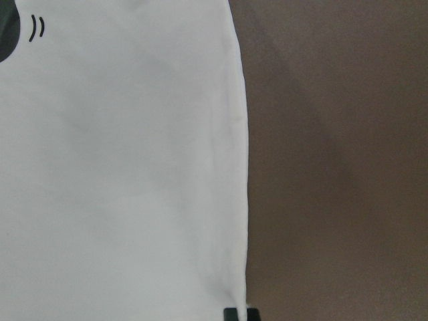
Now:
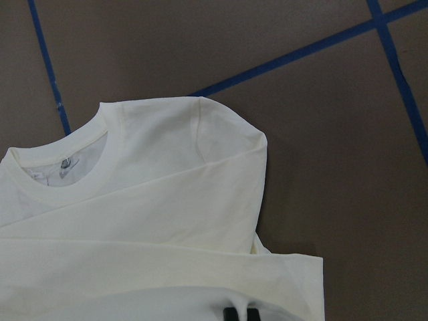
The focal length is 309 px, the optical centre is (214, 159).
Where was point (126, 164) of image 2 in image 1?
out of view
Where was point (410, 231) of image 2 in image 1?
out of view
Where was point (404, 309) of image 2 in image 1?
out of view
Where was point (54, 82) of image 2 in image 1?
out of view
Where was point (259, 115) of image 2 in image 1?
out of view
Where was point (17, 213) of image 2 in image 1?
out of view
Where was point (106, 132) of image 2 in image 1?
out of view
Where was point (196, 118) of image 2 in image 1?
out of view
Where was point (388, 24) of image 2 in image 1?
out of view
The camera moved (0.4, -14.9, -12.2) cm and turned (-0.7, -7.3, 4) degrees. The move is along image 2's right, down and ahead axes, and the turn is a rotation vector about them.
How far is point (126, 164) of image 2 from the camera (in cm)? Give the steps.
In image 1: out of view, so can't triangulate
Estimated depth ≈ 38.6 cm
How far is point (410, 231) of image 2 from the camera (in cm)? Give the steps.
In image 1: out of view, so can't triangulate
Estimated depth ≈ 30.4 cm
